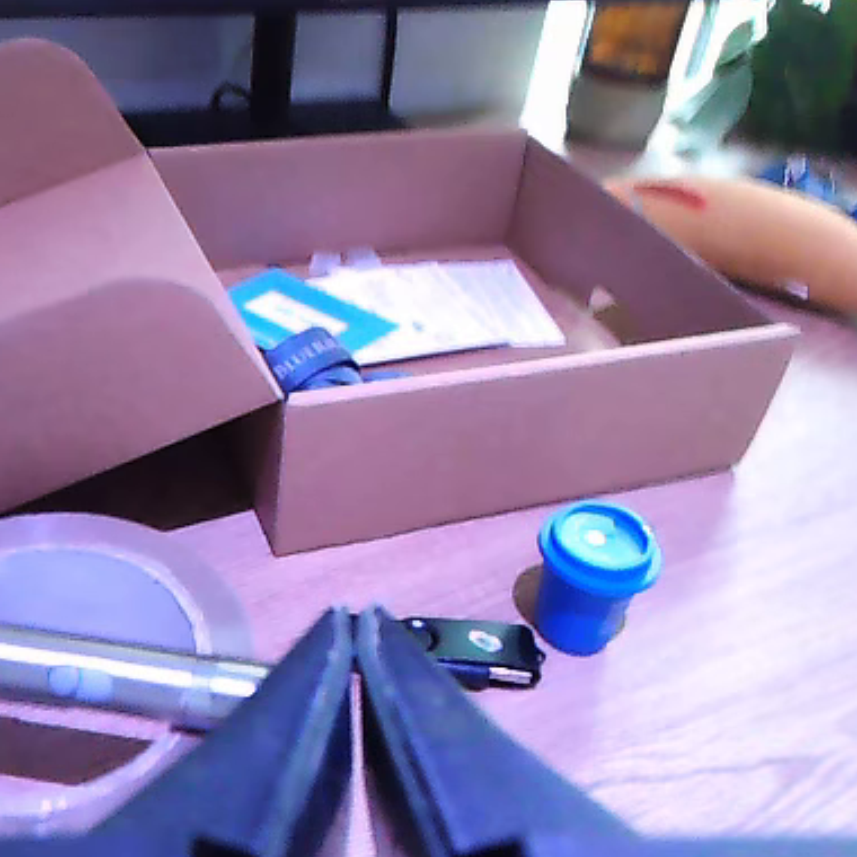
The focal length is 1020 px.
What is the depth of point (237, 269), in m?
0.518
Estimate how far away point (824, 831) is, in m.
0.292
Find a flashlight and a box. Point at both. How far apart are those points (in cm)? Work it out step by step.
Flashlight: at (37, 666), depth ≈ 23.3 cm
Box: at (531, 416), depth ≈ 35.7 cm
Offset in the image plane ≈ 14.9 cm
Depth offset = 35.7 − 23.3 = 12.4 cm
Straight-line distance = √(offset in the image plane² + depth offset²) = √(14.9² + 12.4²) = 19.4 cm
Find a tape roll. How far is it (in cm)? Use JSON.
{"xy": [46, 560], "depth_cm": 28.4}
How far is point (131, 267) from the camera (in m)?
0.394
